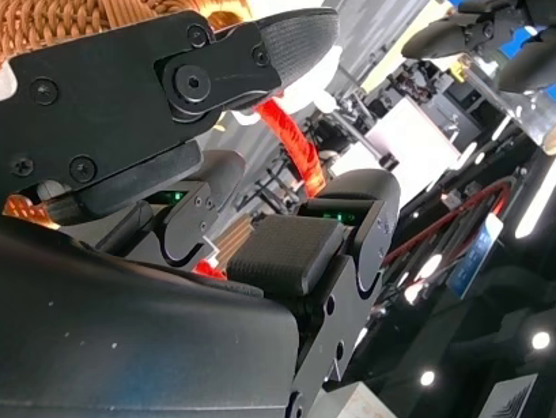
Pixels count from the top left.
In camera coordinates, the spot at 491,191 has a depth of 490 cm.
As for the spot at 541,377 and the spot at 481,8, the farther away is the spot at 541,377.
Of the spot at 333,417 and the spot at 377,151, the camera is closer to the spot at 377,151.
